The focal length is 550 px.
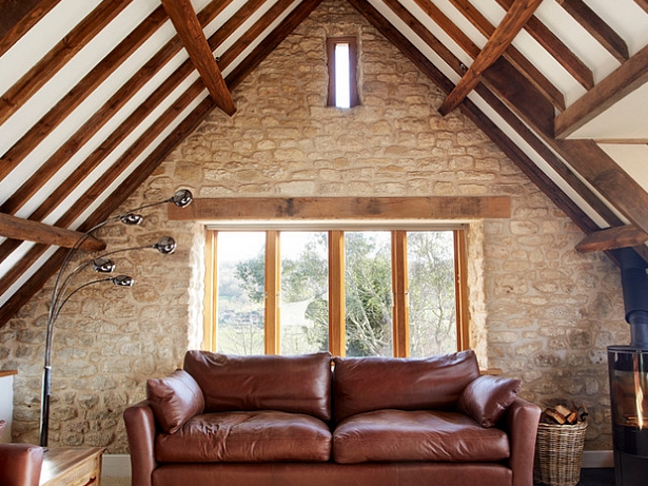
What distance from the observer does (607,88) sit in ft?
9.44

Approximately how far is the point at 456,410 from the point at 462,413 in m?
0.13

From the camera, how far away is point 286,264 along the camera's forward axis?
493cm

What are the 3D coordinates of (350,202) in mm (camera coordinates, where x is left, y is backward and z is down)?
(-225, -4680, -339)

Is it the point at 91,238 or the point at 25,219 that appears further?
the point at 91,238

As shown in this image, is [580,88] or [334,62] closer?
[580,88]

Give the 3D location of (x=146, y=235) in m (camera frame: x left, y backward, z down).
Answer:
(1.49, -4.71, -0.06)

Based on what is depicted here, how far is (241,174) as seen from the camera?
15.6 feet

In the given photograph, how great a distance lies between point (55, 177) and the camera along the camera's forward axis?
3.72 meters

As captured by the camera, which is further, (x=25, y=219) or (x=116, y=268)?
(x=116, y=268)

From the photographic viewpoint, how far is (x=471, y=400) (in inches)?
145

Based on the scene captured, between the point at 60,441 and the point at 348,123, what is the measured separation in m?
3.51

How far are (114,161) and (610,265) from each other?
4.06 metres

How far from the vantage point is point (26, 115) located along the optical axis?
9.96ft

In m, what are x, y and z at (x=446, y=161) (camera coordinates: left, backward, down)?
(-1.05, -4.71, -0.70)

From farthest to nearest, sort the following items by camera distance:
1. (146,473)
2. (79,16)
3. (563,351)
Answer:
(563,351) > (146,473) > (79,16)

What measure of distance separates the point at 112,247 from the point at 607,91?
12.6 feet

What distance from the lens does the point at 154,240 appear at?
15.4ft

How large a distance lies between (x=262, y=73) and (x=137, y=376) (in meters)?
2.78

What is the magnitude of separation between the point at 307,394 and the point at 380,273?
1.38 m

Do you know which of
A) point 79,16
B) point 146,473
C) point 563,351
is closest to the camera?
point 79,16

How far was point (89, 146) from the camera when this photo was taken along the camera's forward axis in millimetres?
3805

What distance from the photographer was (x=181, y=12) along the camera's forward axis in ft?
10.3
